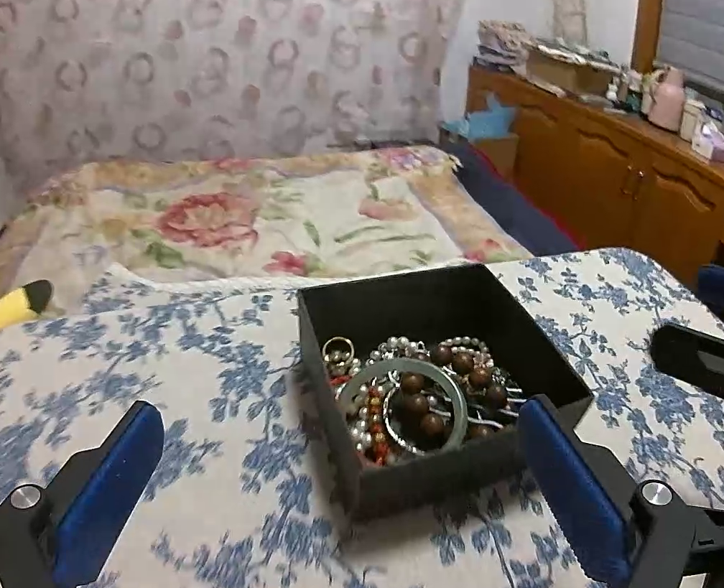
| depth to the surface at 144,319 | 31.0 cm |
| depth to the surface at 580,227 | 157.7 cm |
| depth to the surface at 446,459 | 18.0 cm |
